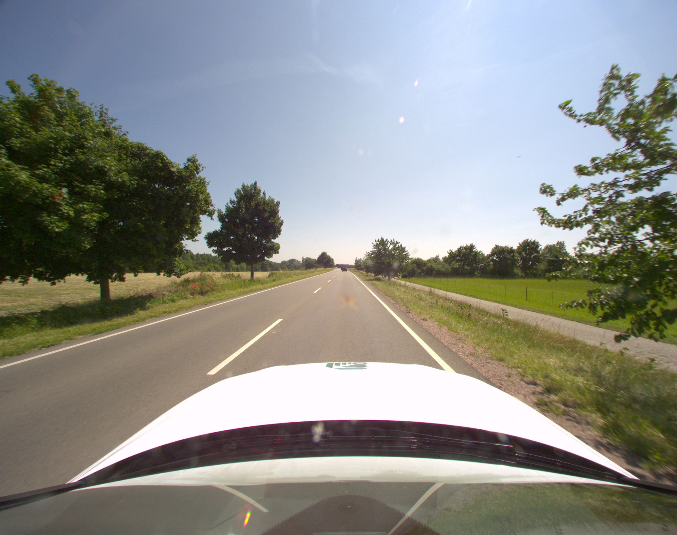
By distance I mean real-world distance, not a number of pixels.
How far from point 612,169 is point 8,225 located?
1355 centimetres

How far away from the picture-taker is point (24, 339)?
5516 mm

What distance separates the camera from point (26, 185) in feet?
19.5

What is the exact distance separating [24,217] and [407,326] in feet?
33.4

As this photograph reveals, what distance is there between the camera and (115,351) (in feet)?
15.9

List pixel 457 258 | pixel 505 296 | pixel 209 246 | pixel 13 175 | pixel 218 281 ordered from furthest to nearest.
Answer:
pixel 457 258
pixel 209 246
pixel 505 296
pixel 218 281
pixel 13 175

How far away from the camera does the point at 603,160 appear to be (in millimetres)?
3156

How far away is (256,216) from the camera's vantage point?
80.0ft

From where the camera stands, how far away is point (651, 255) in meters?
3.66

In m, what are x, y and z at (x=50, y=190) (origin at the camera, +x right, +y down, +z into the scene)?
(-7.52, -1.91, 6.49)

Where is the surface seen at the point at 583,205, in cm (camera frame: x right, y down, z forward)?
(340, -84, 359)

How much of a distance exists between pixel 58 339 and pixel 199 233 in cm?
705

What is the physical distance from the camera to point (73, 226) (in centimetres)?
694

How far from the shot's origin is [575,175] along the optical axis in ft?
10.4

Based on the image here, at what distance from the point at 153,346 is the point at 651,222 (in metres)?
8.04

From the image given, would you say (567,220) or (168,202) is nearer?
(567,220)

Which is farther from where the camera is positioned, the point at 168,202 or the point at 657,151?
the point at 168,202

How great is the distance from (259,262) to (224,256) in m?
4.05

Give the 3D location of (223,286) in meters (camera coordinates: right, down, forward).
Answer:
(-7.85, 1.31, 16.56)

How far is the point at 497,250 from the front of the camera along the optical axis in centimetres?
5440

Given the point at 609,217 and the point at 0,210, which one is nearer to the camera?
the point at 609,217

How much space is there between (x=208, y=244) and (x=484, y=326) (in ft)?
72.7

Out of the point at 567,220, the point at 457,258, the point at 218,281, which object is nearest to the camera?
the point at 567,220
